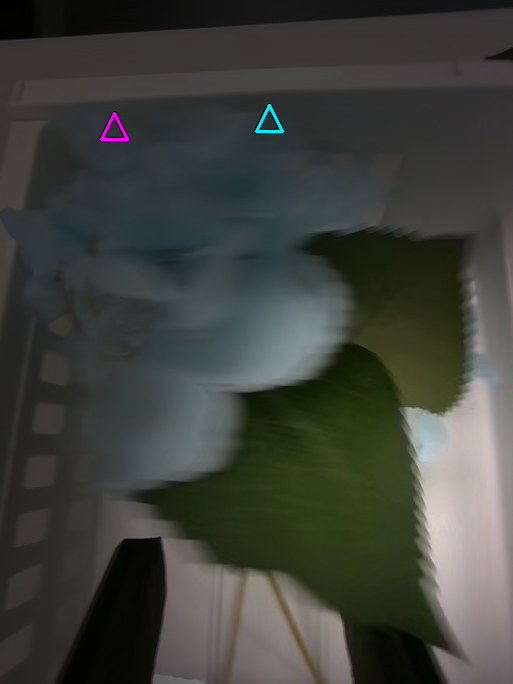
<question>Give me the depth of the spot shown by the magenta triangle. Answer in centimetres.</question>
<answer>20.4</answer>
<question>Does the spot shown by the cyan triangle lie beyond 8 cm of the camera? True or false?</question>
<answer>true</answer>
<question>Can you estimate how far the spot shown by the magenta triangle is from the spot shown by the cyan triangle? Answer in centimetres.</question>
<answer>7.6</answer>
